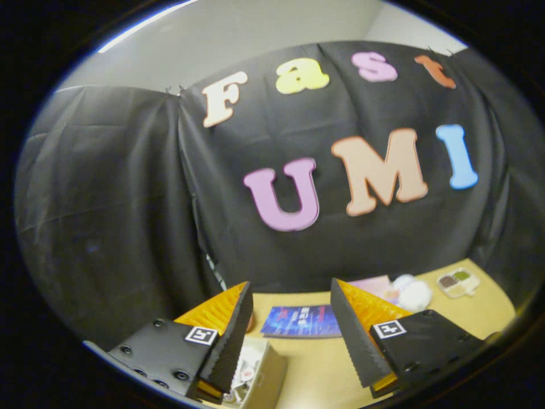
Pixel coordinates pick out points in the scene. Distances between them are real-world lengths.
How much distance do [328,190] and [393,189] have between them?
0.833ft

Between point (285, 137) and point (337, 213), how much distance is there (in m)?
0.408

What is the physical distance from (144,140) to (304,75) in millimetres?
809

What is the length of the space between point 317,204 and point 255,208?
0.282m

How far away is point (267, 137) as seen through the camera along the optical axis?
0.737 metres

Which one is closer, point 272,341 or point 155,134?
point 272,341

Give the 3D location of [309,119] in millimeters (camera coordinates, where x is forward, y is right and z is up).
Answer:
(660, 136, 392)

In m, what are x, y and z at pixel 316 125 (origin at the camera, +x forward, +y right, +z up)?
(0.655, 0.164, 0.358)

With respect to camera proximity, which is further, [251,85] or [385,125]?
[251,85]

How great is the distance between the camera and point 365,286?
505 millimetres

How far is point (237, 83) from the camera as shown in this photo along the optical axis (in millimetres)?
735

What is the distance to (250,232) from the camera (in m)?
0.864

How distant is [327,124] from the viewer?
2.097 ft

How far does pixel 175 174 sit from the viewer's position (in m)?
0.845

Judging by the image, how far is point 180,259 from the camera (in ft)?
2.531

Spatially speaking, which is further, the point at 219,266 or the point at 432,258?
the point at 219,266

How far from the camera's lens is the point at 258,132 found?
29.47 inches
